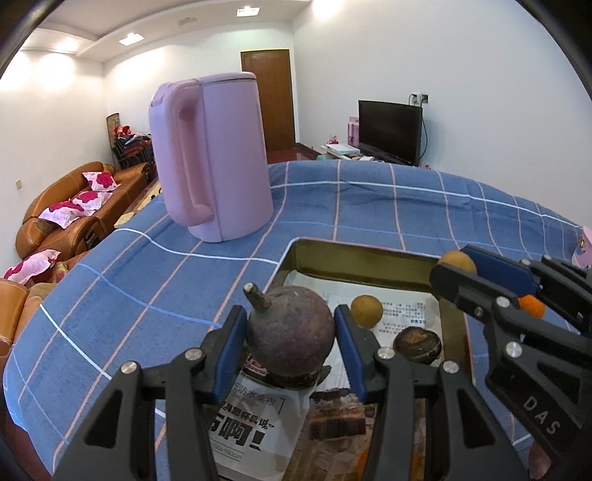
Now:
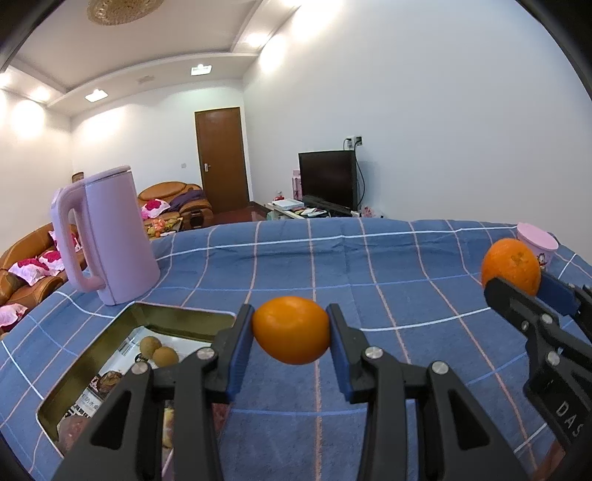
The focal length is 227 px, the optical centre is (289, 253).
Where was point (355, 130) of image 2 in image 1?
[421, 88]
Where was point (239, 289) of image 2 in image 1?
[388, 231]
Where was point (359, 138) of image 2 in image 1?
[425, 96]
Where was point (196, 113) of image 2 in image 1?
[242, 53]
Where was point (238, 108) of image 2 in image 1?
[287, 50]
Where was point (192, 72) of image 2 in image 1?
[238, 14]
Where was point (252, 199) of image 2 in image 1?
[298, 140]
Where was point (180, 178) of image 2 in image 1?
hidden
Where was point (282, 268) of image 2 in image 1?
[422, 216]
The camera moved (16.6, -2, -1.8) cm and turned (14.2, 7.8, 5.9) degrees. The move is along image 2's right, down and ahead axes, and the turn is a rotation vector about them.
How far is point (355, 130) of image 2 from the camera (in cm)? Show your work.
Match in image 1: (421, 88)
Lens distortion: too large to triangulate
Depth ≈ 148.6 cm
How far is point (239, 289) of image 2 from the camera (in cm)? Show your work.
Match in image 1: (388, 231)
Lens distortion: too large to triangulate
Depth ≈ 32.1 cm
